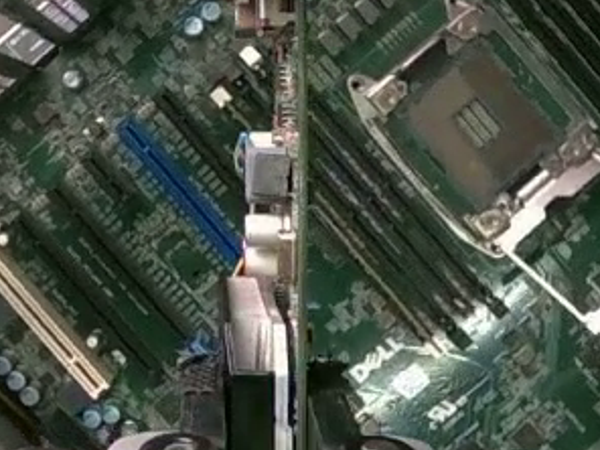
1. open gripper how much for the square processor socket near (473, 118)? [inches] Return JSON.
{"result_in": 2.2}
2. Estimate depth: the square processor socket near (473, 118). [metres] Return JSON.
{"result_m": 0.345}
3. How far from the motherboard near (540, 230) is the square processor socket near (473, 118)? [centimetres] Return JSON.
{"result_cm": 5.7}
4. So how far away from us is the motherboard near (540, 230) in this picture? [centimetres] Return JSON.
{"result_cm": 34.5}
